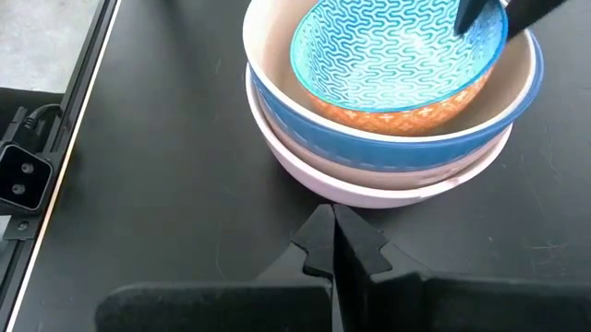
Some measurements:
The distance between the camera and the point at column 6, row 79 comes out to 54.6 inches.
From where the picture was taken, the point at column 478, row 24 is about 7.1 inches away.
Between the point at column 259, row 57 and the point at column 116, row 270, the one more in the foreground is the point at column 259, row 57.
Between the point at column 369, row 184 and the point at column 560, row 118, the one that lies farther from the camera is the point at column 560, row 118.
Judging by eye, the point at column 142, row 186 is 10.8 inches from the camera.
